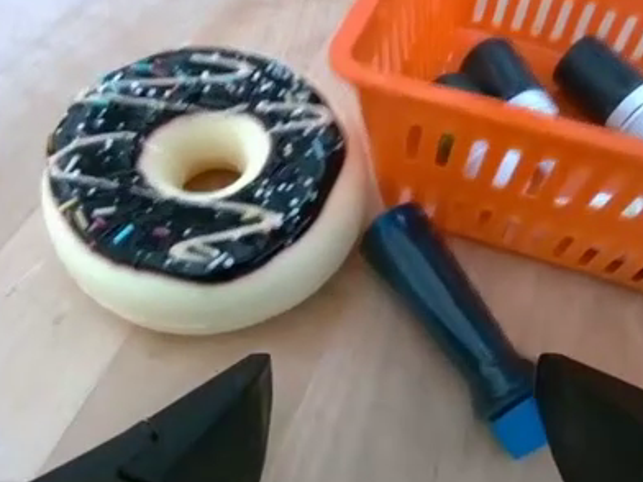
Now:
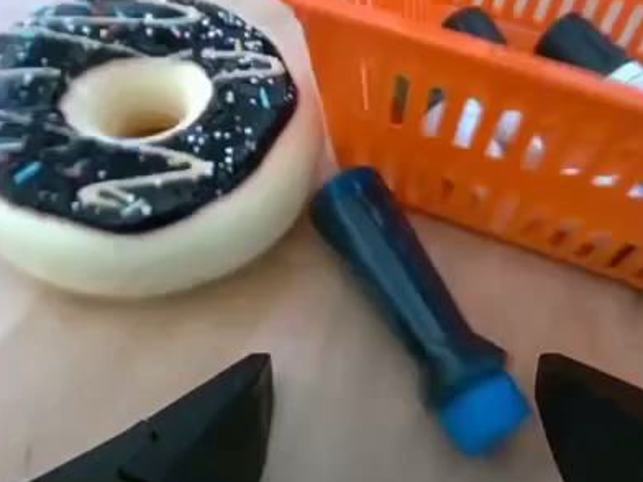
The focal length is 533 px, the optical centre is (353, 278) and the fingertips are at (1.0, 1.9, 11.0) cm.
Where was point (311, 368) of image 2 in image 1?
[371, 385]
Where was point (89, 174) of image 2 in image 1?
[176, 232]
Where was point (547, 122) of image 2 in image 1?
[573, 169]
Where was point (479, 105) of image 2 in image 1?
[514, 157]
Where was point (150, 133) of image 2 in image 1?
[220, 184]
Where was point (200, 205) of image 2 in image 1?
[273, 254]
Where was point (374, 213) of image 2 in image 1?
[419, 246]
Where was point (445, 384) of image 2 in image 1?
[493, 396]
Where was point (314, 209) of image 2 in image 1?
[364, 243]
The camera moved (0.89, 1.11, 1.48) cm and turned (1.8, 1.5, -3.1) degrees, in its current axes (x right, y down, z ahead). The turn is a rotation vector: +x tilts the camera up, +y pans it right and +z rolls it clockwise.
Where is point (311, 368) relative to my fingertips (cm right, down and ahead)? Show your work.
Match in image 1: (371, 385)
Lens distortion: small
Corrected for the turn = (371, 385) rotated by (-1.8, -1.5, 3.1) degrees = (351, 403)
Parallax in x = 351 − 311 = 40 px
Pixels from centre = 351 − 353 = -2 px
Depth = (focal length × move right − pixels from centre × move ahead) / parallax = (533 × 0.89 − (-2) × 1.48) / 40 = (474.37 − (-2.96)) / 40 = 477.33 / 40 = 11.9 cm
Right of the camera = (x − centre x) × depth / focal length = (311 − 353) × 11.9 / 533 = -0.9 cm
Down from the camera = (y − centre y) × depth / focal length = (368 − 278) × 11.9 / 533 = 2.0 cm
Offset = (right, down, depth) − fingertips = (-0.9, 2.0, 11.9) − (1.0, 1.9, 11.0) = (-1.9, 0.1, 0.9) cm
If I closed now, would that point be between the fingertips? maybe
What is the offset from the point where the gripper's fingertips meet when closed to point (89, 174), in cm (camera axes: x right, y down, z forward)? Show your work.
Match in image 1: (176, 232)
Lens distortion: small
Corrected for the turn = (176, 232) rotated by (-1.8, -1.5, 3.1) degrees = (163, 239)
Parallax in x = 163 − 89 = 74 px
Pixels from centre = 163 − 353 = -190 px
Depth = (focal length × move right − pixels from centre × move ahead) / parallax = (533 × 0.89 − (-190) × 1.48) / 74 = (474.37 − (-281.2)) / 74 = 755.57 / 74 = 10.2 cm
Right of the camera = (x − centre x) × depth / focal length = (89 − 353) × 10.2 / 533 = -5.1 cm
Down from the camera = (y − centre y) × depth / focal length = (174 − 278) × 10.2 / 533 = -2.0 cm
Offset = (right, down, depth) − fingertips = (-5.1, -2.0, 10.2) − (1.0, 1.9, 11.0) = (-6.1, -3.9, -0.8) cm
If I closed now, would that point be between the fingertips? no
